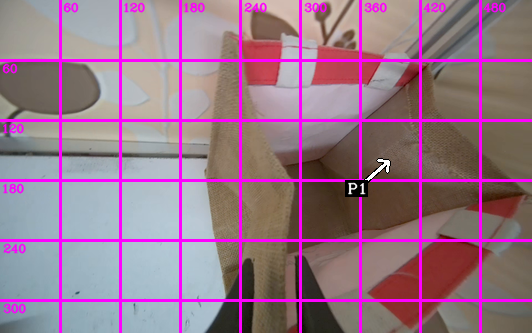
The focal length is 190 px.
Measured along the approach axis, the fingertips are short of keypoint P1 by 17.6 cm.
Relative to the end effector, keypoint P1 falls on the right.
